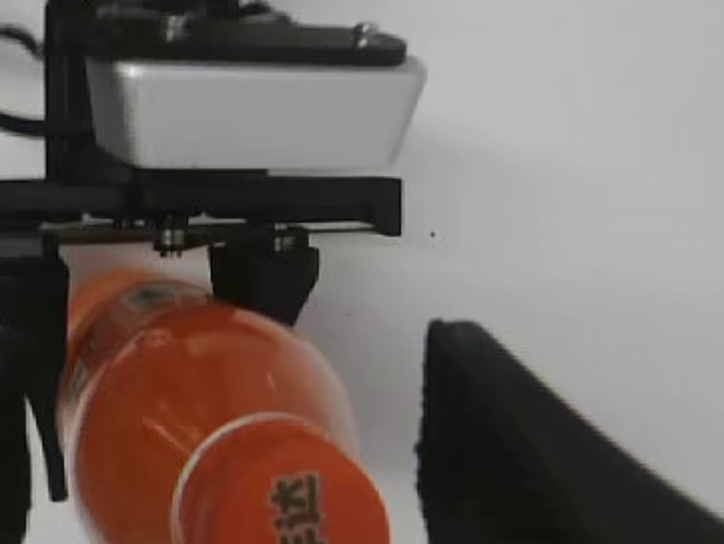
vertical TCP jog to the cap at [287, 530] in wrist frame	Down 31 mm.
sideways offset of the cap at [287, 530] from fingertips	Right 8 mm.
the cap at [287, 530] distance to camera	144 mm.
